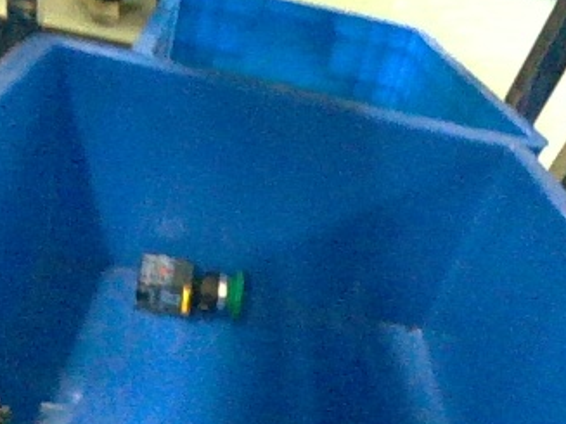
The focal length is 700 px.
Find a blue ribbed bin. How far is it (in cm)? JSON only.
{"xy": [206, 25], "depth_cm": 85.8}
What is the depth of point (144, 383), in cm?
45.8
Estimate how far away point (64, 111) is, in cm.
48.0
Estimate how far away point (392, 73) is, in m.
0.901
